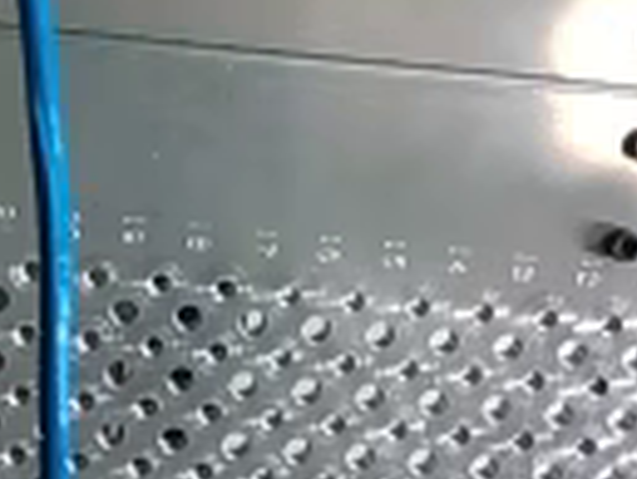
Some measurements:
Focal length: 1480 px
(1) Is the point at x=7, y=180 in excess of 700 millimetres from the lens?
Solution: No.
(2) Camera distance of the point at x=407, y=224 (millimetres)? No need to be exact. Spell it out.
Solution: Four hundred sixty-two millimetres.
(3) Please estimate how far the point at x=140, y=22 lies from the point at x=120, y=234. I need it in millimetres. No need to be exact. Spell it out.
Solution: Sixty-two millimetres.
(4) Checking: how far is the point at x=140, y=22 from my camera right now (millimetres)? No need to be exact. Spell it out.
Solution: Four hundred thirty-eight millimetres.
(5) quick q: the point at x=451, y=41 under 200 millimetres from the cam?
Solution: No.
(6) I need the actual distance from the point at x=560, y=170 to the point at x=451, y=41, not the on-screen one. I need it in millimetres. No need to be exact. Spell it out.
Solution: Fifty-one millimetres.
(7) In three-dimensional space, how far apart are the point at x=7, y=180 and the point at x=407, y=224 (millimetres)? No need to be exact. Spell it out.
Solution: One hundred twenty-one millimetres.
